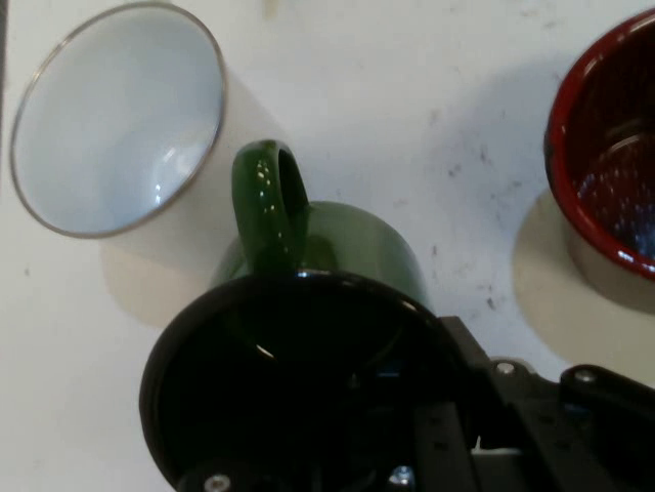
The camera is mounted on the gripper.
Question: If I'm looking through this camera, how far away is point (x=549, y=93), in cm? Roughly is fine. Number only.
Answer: 30

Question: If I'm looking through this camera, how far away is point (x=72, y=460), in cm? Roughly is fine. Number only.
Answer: 34

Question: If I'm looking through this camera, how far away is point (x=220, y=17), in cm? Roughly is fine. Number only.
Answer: 39

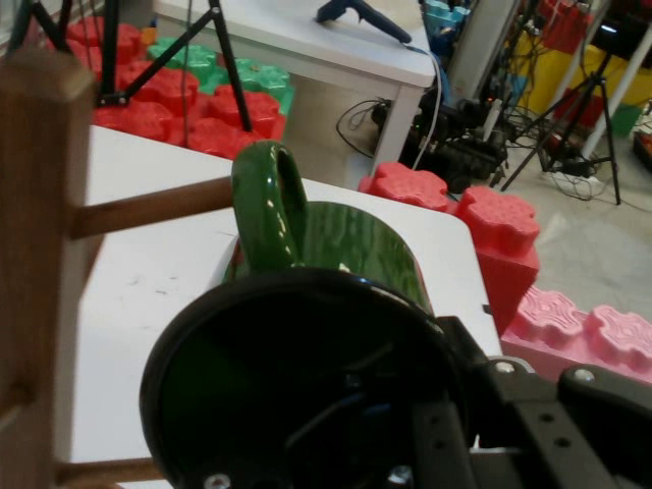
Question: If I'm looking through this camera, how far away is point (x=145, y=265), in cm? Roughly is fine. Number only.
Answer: 60

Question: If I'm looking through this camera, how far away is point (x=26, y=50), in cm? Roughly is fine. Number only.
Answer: 16

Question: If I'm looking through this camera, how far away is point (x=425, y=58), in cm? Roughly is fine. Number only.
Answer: 141

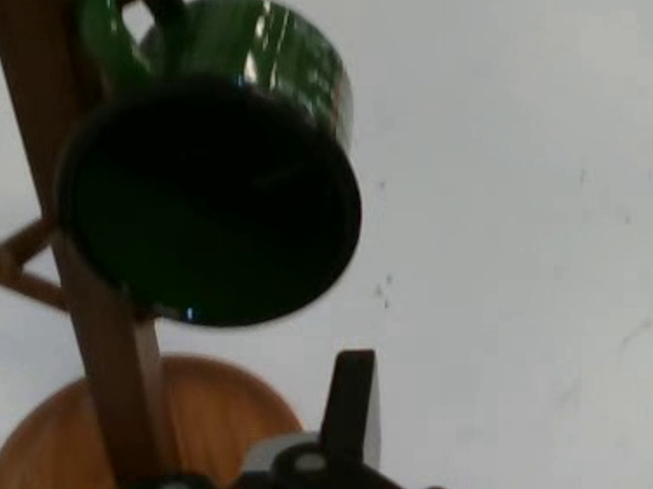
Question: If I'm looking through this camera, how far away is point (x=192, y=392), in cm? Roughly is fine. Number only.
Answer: 54

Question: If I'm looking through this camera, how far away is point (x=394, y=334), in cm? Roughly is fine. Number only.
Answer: 58

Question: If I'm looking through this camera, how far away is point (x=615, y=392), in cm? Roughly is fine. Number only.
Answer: 54

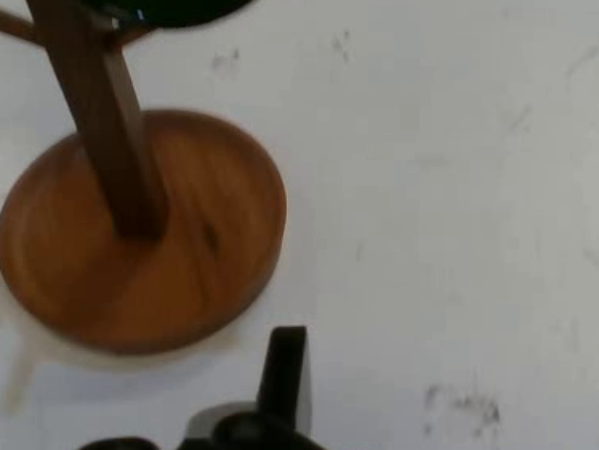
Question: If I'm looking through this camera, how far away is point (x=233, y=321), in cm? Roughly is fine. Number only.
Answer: 48

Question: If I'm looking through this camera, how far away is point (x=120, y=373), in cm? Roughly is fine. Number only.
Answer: 47

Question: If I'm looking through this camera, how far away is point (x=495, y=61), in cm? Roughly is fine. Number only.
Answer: 56

